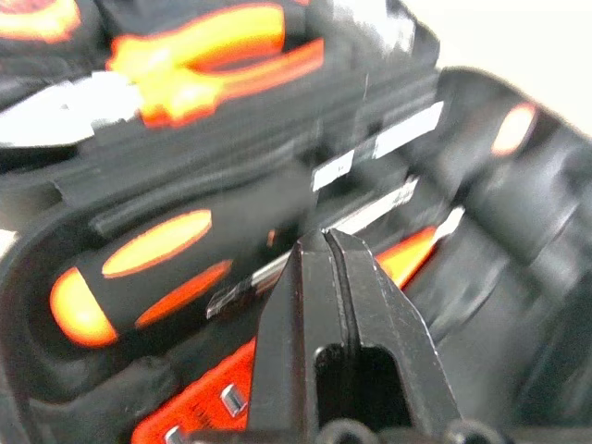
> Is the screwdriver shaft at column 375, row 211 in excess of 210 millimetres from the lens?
no
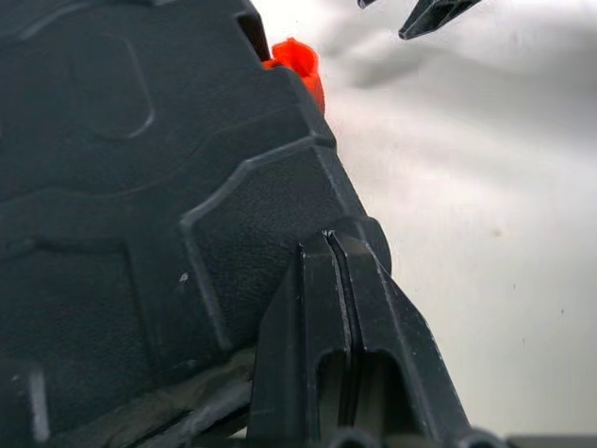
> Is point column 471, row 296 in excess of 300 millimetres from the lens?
no
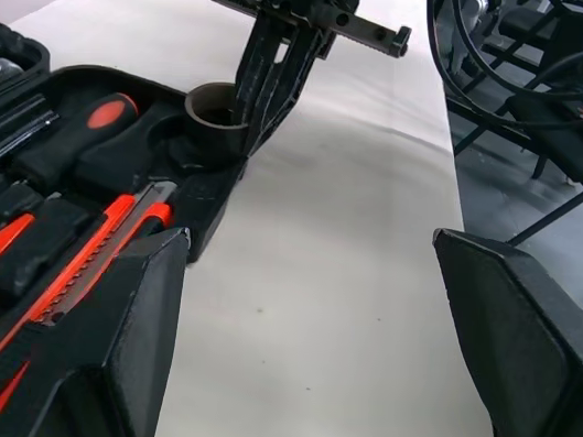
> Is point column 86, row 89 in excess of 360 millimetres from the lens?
no
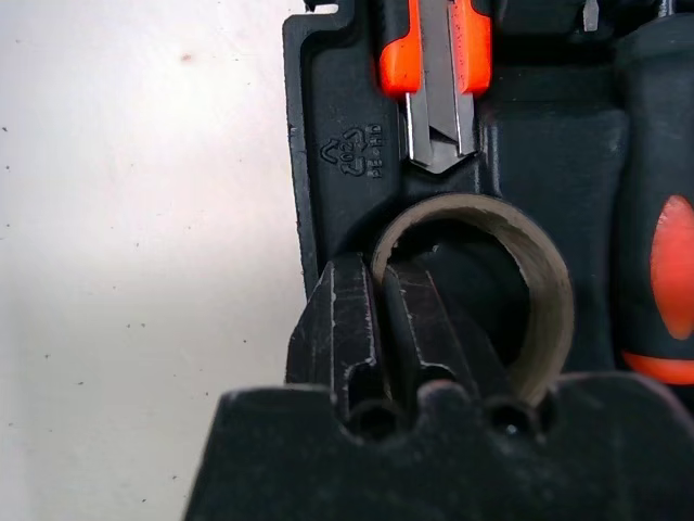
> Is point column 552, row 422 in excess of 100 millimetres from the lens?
no
